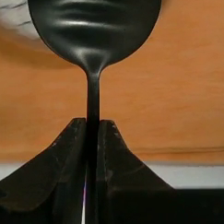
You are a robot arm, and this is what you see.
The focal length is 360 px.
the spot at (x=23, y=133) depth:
28.7 cm.
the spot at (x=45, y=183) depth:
8.1 cm.
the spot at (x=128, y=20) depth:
13.3 cm.
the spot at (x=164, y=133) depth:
32.2 cm.
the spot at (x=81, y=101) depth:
31.2 cm.
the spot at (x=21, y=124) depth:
29.0 cm.
